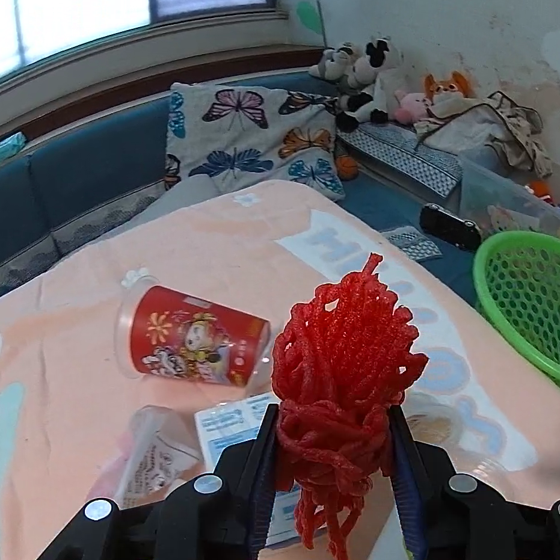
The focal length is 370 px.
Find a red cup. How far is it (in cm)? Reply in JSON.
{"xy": [169, 332], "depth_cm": 26.1}
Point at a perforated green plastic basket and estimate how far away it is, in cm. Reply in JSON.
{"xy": [554, 300], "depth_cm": 50.9}
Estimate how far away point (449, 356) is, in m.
0.335
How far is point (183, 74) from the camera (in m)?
1.111
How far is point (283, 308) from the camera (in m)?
0.373
